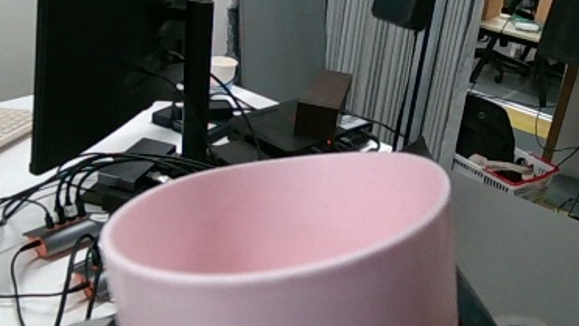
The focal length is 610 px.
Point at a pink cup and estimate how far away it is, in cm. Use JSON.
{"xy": [285, 297], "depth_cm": 8.8}
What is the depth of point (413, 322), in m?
0.10
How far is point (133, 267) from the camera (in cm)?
9.4
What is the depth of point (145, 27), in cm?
89.4
